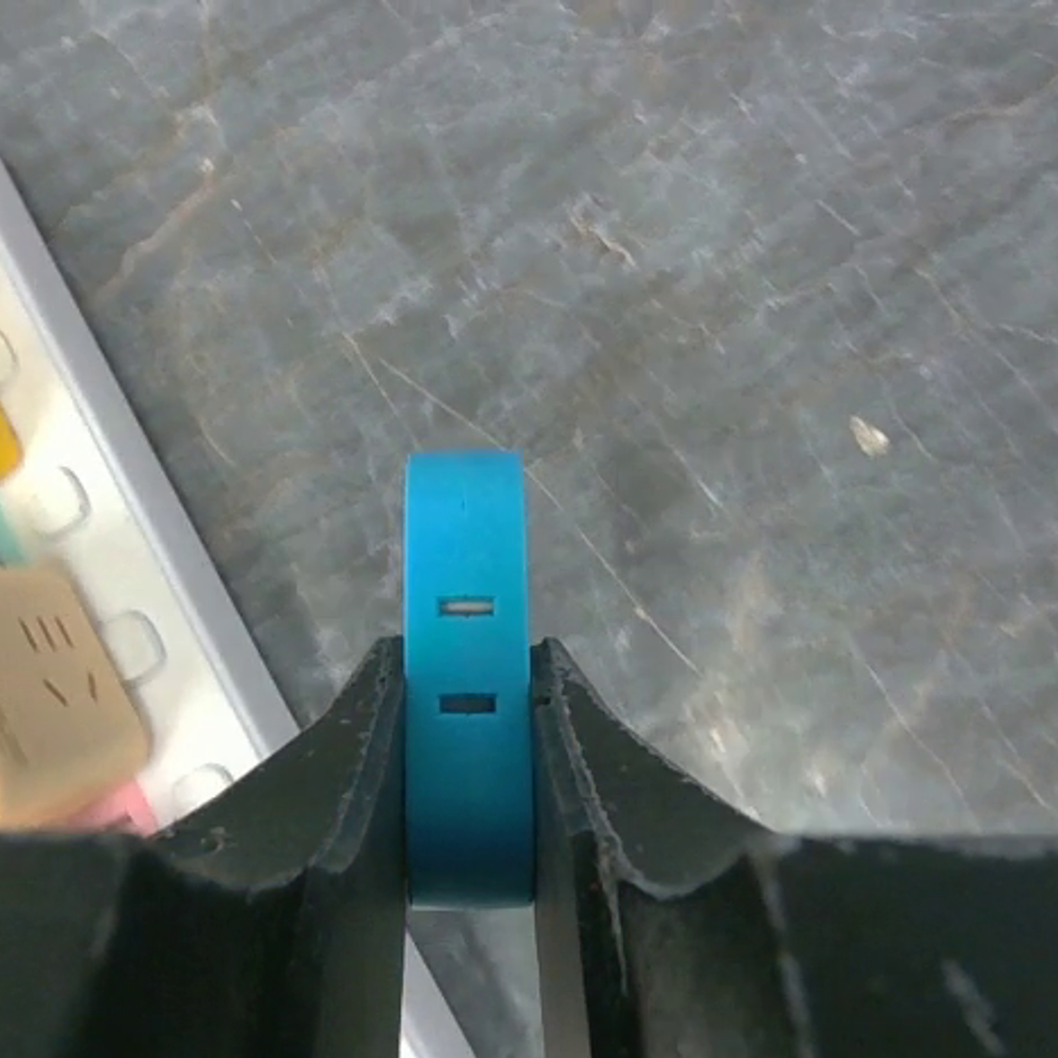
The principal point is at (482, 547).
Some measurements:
Input: What is the position of the white power strip expressed in the camera frame? Axes: x right, y down, z forward. Answer in inches.
Output: [-3.7, -0.4, 9.5]
Input: How is the slim blue plastic plug positioned relative to the camera? Give its x, y, z in inches, where the axes are x right, y down, z forward.
Output: [-0.1, 0.0, 5.0]
